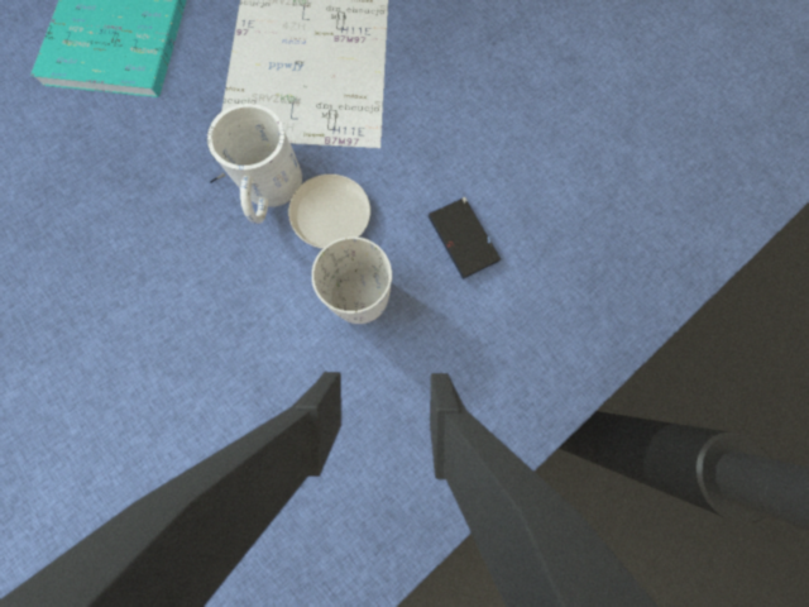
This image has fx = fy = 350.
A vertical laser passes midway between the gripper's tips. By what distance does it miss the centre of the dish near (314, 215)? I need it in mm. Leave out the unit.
217
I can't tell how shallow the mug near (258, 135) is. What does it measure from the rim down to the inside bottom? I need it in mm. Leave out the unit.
73
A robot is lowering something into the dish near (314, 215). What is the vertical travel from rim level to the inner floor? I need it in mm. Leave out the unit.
12
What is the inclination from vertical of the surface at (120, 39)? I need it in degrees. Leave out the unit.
90
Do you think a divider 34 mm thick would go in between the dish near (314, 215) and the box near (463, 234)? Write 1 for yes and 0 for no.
1
